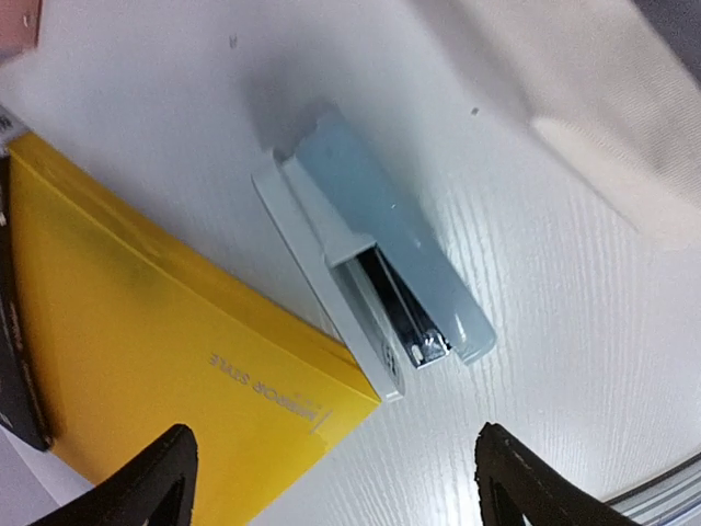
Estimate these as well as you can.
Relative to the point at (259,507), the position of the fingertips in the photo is higher.
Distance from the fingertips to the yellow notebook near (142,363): 12 cm.
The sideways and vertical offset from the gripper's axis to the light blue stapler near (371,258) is 1 cm right and 3 cm up.
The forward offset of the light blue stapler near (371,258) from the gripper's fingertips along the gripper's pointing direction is 5 cm.
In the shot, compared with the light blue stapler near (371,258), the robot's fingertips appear lower.
